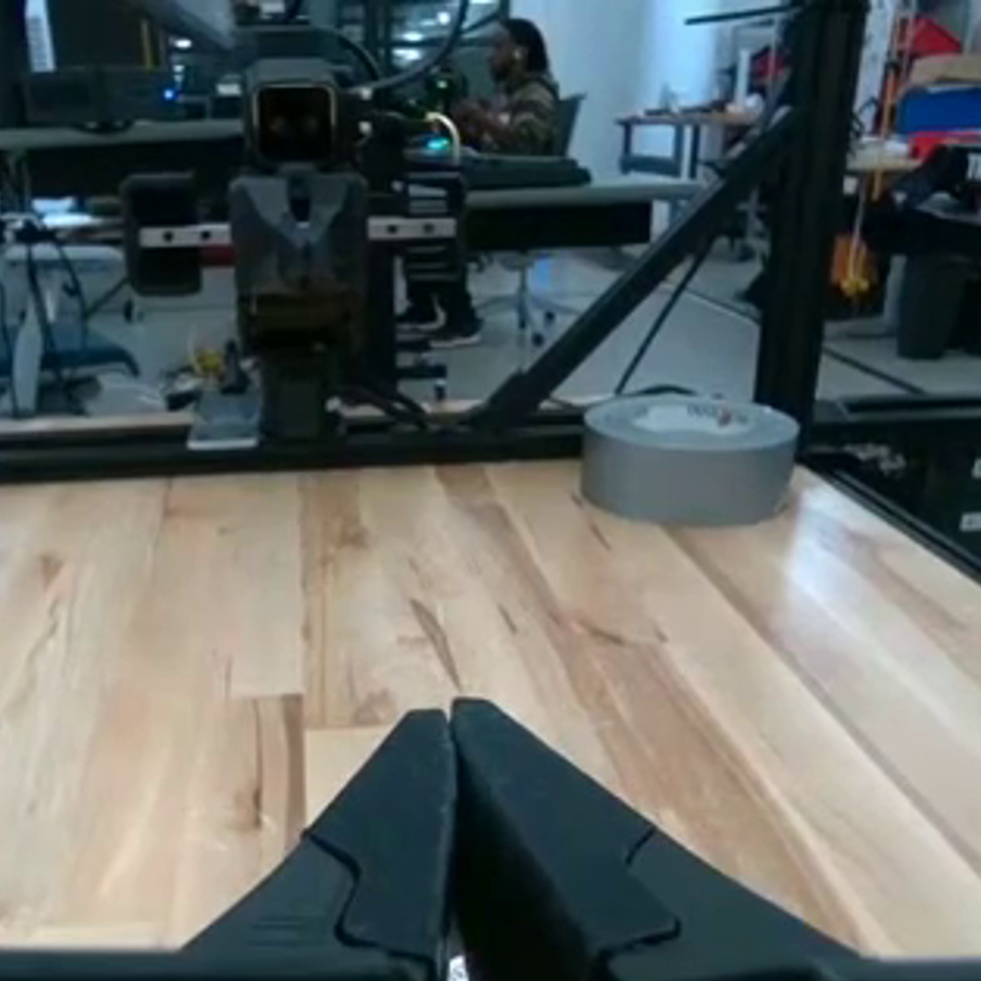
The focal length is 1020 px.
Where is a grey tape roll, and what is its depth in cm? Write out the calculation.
Position in the image: (688, 457)
Opposite edges: (586, 454), (792, 466)
Span in pixels = sqrt((792 - 586)^2 + (466 - 454)^2) = 206 px
Real span: about 12.6 cm
Distance from the camera = focal length * real span / span in pixels = 1020 * 12.6 / 206 = 62.4 cm
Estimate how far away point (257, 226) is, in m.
0.54
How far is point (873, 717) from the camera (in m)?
0.43
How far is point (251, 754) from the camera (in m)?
0.42
